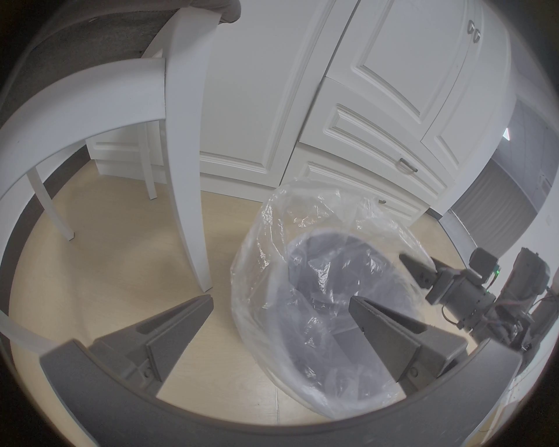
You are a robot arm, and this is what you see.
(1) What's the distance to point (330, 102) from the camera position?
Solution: 297 mm
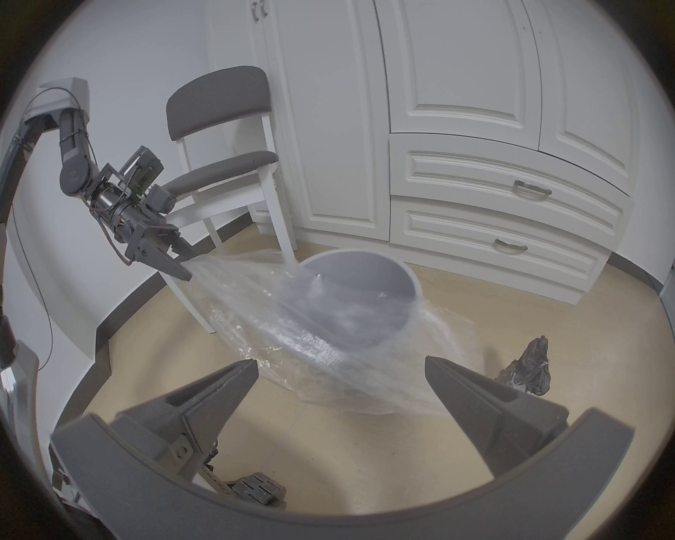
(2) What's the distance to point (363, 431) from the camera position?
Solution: 290 mm
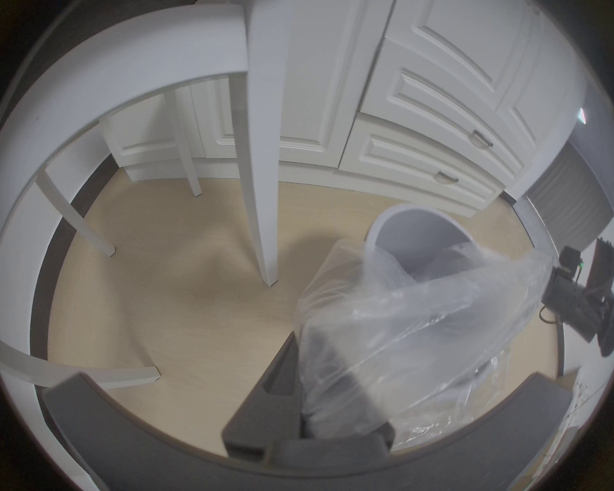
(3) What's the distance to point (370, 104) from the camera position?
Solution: 291 mm
